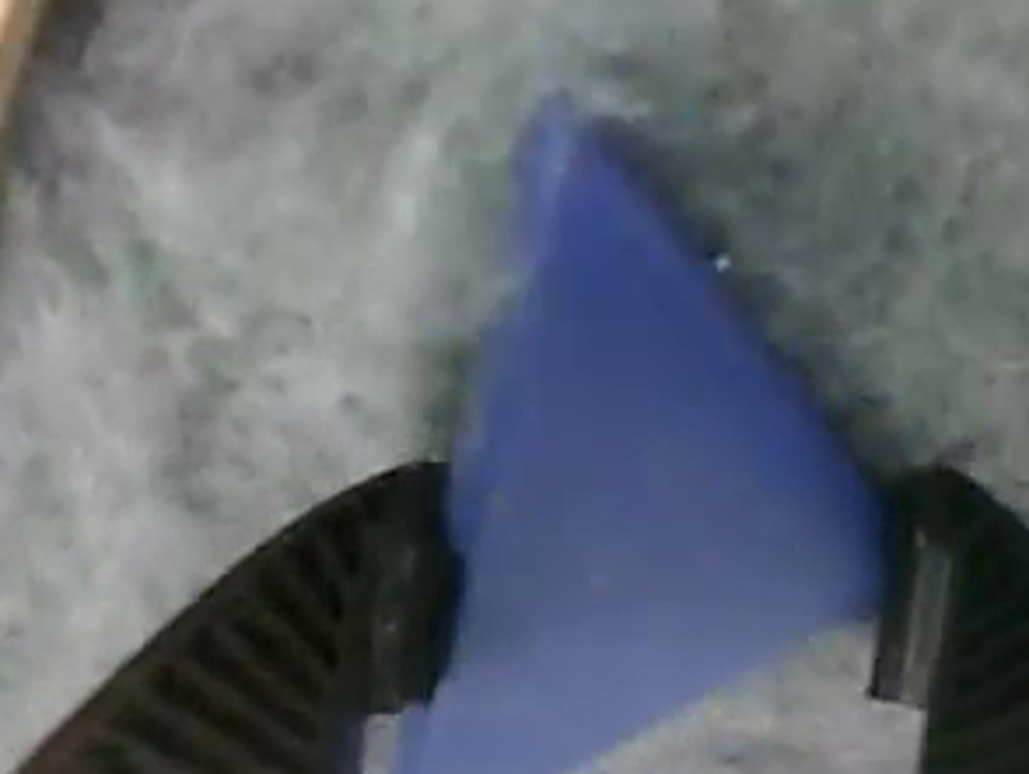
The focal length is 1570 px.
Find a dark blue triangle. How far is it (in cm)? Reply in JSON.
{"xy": [631, 481], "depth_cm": 10.6}
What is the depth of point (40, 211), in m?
0.106
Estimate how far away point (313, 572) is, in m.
0.105
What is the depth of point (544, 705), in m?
0.115
